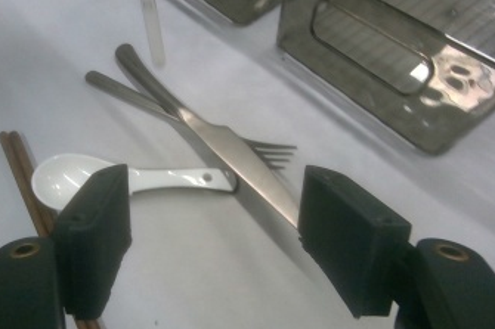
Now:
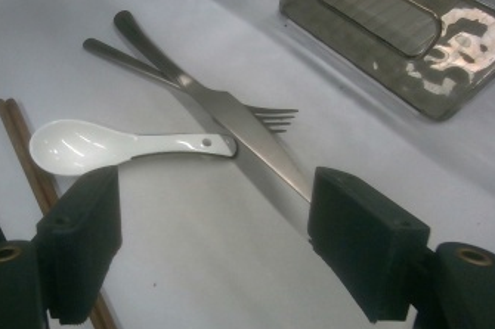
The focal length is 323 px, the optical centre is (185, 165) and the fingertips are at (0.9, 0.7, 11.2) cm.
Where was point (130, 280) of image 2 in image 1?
[132, 317]
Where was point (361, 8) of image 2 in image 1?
[353, 44]
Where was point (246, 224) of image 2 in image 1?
[246, 261]
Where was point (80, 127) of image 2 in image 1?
[82, 162]
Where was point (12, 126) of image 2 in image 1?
[15, 159]
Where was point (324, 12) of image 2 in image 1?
[318, 47]
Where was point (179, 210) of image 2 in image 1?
[181, 245]
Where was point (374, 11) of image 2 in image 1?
[367, 49]
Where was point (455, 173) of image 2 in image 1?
[454, 208]
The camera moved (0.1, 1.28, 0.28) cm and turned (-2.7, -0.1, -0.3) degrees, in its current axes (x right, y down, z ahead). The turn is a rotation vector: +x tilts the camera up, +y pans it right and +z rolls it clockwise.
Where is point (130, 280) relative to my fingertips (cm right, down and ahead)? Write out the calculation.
Same point in image 1: (132, 317)
Lens distortion: small, but the shift is too small to rely on once the turn is undone
Estimated depth ~ 18.7 cm
Right of the camera = (x - centre x) * depth / focal length = (130 - 185) * 18.7 / 323 = -3.2 cm
Down from the camera = (y - centre y) * depth / focal length = (280 - 165) * 18.7 / 323 = 6.7 cm
Offset = (right, down, depth) - fingertips = (-3.2, 6.7, 18.7) - (0.9, 0.7, 11.2) = (-4.1, 6.0, 7.5) cm
Would the fingertips close on that exact spot? no
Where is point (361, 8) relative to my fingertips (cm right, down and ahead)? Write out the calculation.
Same point in image 1: (353, 44)
Lens distortion: small, but the shift is too small to rely on once the turn is undone
Estimated depth ~ 19.8 cm
Right of the camera ~ 10.9 cm
Down from the camera ~ -9.8 cm
Offset = (right, down, depth) - fingertips = (10.9, -9.8, 19.8) - (0.9, 0.7, 11.2) = (10.0, -10.5, 8.6) cm
Would the fingertips close on that exact spot? no
